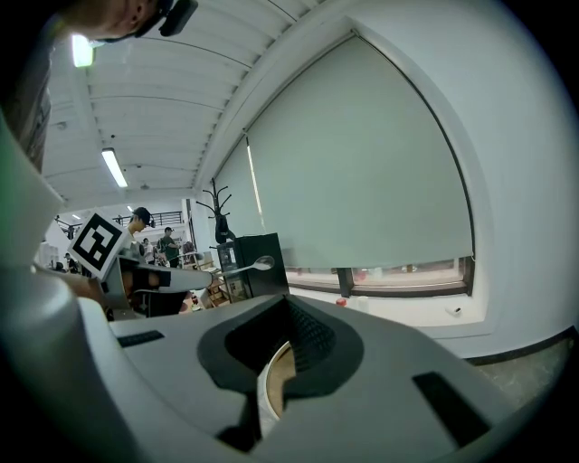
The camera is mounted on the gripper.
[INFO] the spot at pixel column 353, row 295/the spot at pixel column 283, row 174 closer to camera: the spot at pixel column 353, row 295
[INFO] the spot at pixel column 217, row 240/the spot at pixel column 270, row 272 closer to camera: the spot at pixel column 270, row 272
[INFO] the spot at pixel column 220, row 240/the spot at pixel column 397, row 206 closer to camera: the spot at pixel column 397, row 206
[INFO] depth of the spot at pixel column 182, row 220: 6.09 m
